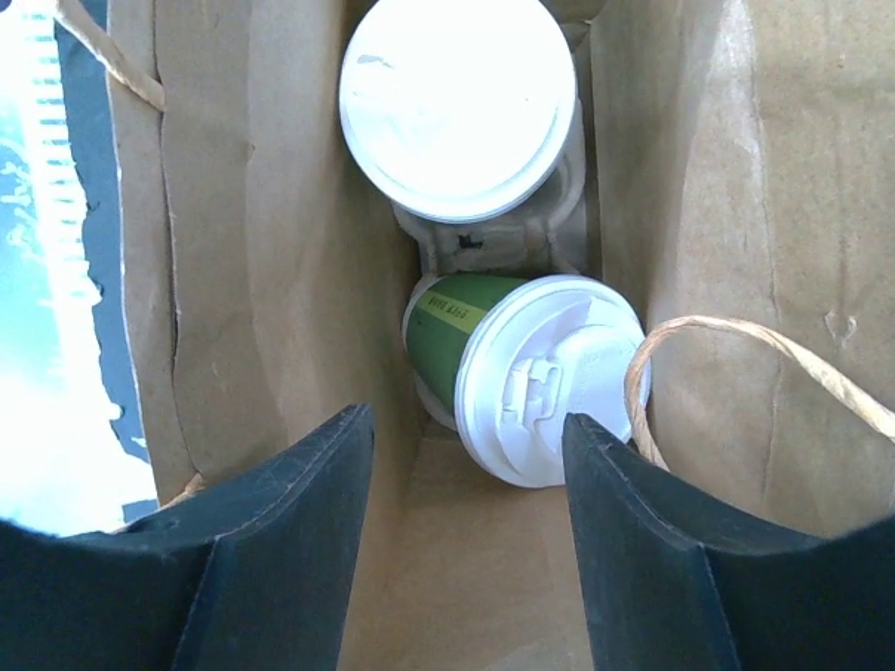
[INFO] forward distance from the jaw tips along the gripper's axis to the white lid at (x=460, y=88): 12.4 cm
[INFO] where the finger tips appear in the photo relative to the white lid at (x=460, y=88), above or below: below
